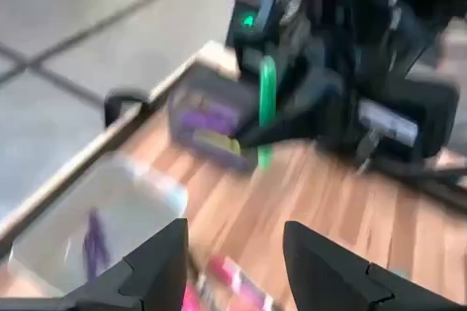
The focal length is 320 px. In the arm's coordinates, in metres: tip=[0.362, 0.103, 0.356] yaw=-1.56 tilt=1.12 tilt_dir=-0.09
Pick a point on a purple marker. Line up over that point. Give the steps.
Purple marker: pixel (97, 243)
Spot straight below the gripper: below the image
Error right in the image ≈ -0.114 m
Error up in the image ≈ 0.187 m
Image right, in the arm's axes = (cos(yaw), sin(yaw)) = (cos(-1.56), sin(-1.56)) = (0.011, -1.000)
Image up, in the arm's axes = (-sin(yaw), cos(yaw)) = (1.000, 0.011)
Move = error right × image right + error up × image up = -0.114 × (0.011, -1.000) + 0.187 × (1.000, 0.011) = (0.186, 0.116) m
New position = tip + move = (0.362, 0.103) + (0.186, 0.116) = (0.548, 0.219) m
Distance to move = √(0.186² + 0.116²) = 0.219 m
Already lined up (within 0.02 m)? 0.219 ≥ 0.02, so no
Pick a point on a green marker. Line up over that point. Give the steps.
Green marker: pixel (267, 94)
Spot straight below the gripper: below the image
Error right in the image ≈ 0.036 m
Error up in the image ≈ 0.145 m
Image right, in the arm's axes = (cos(yaw), sin(yaw)) = (cos(-1.56), sin(-1.56)) = (0.011, -1.000)
Image up, in the arm's axes = (-sin(yaw), cos(yaw)) = (1.000, 0.011)
Move = error right × image right + error up × image up = 0.036 × (0.011, -1.000) + 0.145 × (1.000, 0.011) = (0.145, -0.034) m
New position = tip + move = (0.362, 0.103) + (0.145, -0.034) = (0.507, 0.069) m
Distance to move = √(0.145² + (-0.034)²) = 0.149 m
Already lined up (within 0.02 m)? 0.149 ≥ 0.02, so no
